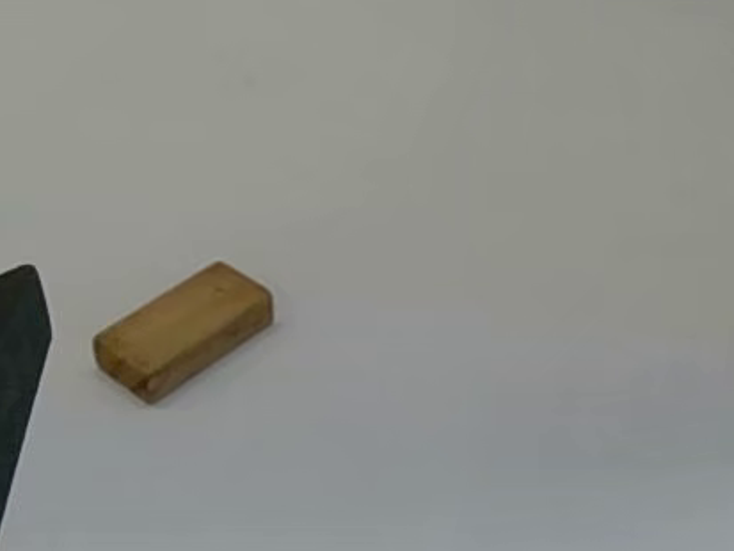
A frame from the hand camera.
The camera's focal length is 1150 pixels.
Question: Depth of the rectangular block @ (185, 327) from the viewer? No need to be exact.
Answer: 0.40 meters

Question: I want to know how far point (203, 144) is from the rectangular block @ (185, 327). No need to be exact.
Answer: 0.15 meters

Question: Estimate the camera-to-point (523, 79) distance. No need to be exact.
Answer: 0.57 meters

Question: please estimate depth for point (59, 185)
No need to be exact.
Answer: 0.50 meters

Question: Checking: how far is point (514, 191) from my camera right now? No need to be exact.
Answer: 0.49 meters

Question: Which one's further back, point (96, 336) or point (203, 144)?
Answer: point (203, 144)

